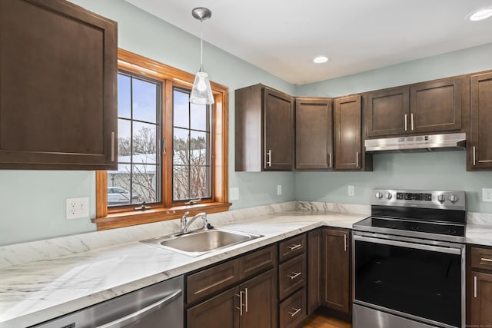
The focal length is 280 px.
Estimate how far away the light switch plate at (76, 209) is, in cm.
163.8
